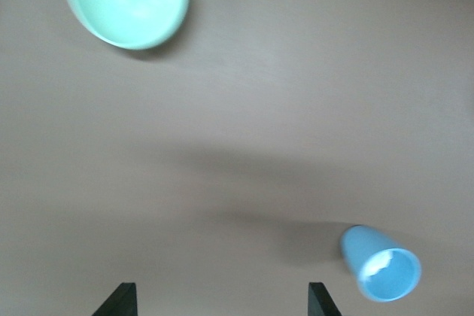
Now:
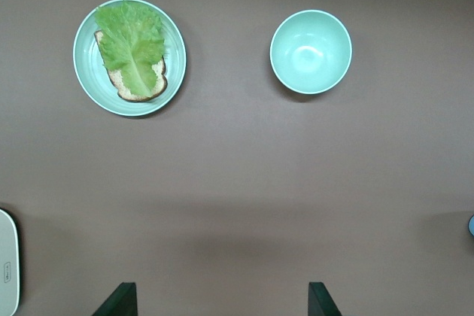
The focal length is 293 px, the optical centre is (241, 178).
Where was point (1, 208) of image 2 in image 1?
out of view
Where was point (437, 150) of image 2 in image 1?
[313, 145]
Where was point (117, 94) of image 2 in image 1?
out of view
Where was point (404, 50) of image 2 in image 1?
[281, 5]
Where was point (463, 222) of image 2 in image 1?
[336, 234]
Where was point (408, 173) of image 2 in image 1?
[276, 169]
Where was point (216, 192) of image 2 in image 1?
[31, 169]
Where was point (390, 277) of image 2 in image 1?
[246, 287]
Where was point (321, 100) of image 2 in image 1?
[167, 62]
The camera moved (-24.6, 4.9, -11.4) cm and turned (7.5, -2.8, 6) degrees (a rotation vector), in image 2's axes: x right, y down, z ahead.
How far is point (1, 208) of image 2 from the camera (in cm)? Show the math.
Match in image 1: out of view, so can't triangulate
Estimated depth ≈ 57.3 cm
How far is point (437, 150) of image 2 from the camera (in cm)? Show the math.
Match in image 1: (313, 145)
Lens distortion: small
Corrected for the turn = (313, 145) rotated by (-7.5, 2.8, -6) degrees = (326, 175)
Parallax in x = 326 − 437 = -111 px
Pixels from centre = 326 − 241 = 85 px
Depth = (focal length × move right − pixels from centre × move ahead) ÷ parallax = (293 × (-24.6) − 85 × (-11.4)) ÷ (-111) = (-7207.8 − (-969)) ÷ (-111) = -6238.8 ÷ (-111) = 56.2 cm
